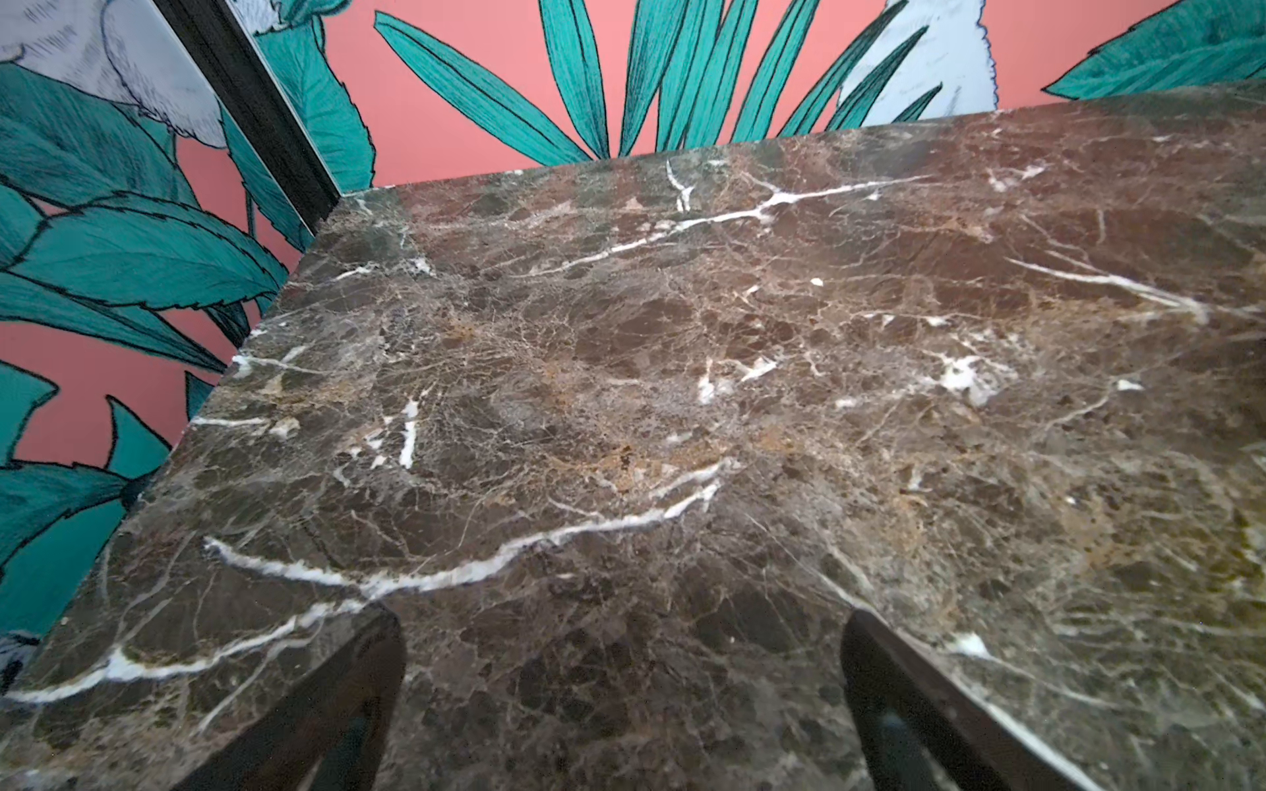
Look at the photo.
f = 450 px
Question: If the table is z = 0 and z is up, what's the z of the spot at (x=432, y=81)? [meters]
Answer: It's 0.058 m up.

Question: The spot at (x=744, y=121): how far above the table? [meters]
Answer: Its height is 0.000 m.

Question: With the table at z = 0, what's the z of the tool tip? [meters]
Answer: The tips are 0.067 m up.

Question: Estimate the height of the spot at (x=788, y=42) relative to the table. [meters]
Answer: Its height is 0.049 m.

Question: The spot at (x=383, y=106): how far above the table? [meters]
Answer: It's 0.047 m up.

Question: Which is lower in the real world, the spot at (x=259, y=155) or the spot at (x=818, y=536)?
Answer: The spot at (x=818, y=536) is lower.

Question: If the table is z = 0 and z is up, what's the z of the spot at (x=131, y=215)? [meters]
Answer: It's 0.057 m up.

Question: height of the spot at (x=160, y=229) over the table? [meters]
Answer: It's 0.042 m up.

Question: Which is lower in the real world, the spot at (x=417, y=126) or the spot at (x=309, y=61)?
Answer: It's the spot at (x=417, y=126).

